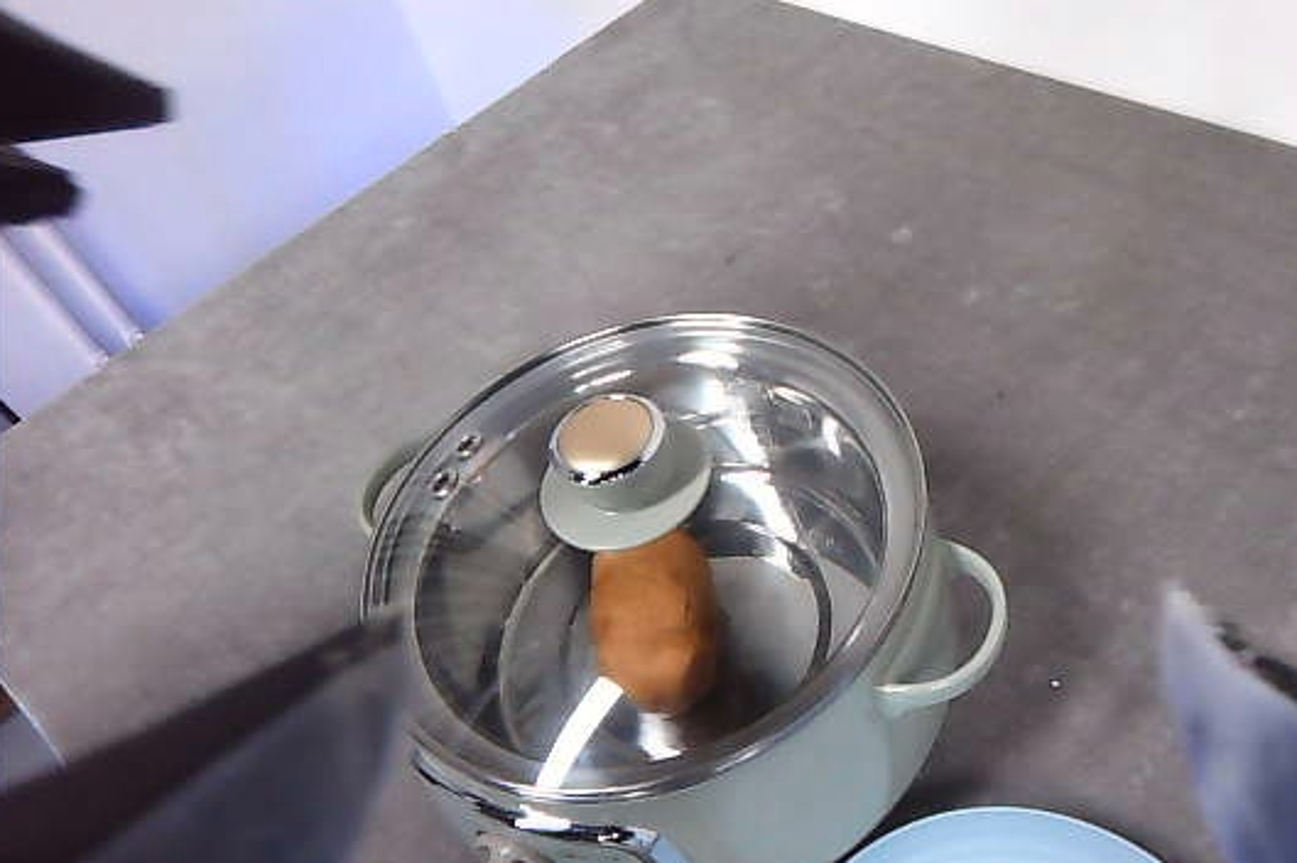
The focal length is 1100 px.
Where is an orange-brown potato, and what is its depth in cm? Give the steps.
Position in the image: (653, 594)
Edges: (592, 621), (717, 621)
Apparent size = 717 - 592 = 125 px
Real size ≈ 5.4 cm
Distance = focal length · real size / apparent size = 1100 · 5.4 / 125 = 47.5 cm
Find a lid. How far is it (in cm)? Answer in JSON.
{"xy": [739, 427], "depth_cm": 53.5}
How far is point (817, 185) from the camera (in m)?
0.809
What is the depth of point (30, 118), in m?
0.258
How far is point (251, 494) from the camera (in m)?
0.703
